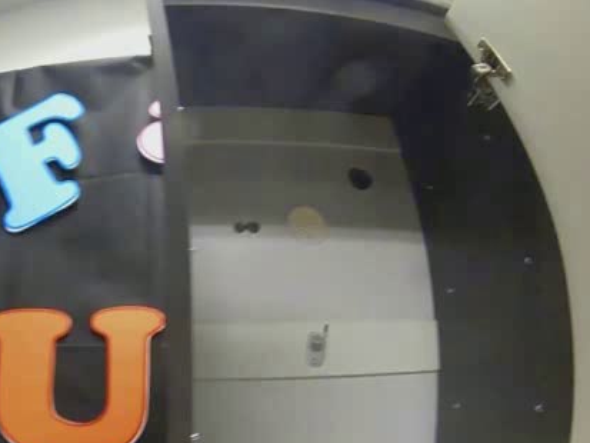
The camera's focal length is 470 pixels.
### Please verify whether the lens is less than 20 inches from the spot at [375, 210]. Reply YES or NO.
YES

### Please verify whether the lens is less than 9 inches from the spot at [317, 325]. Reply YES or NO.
NO

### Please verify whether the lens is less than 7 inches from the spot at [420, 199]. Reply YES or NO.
NO

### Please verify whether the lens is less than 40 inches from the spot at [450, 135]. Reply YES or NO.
YES

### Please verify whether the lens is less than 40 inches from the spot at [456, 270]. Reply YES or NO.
YES

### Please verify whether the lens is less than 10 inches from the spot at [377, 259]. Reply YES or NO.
NO

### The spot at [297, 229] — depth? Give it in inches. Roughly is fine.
15 inches

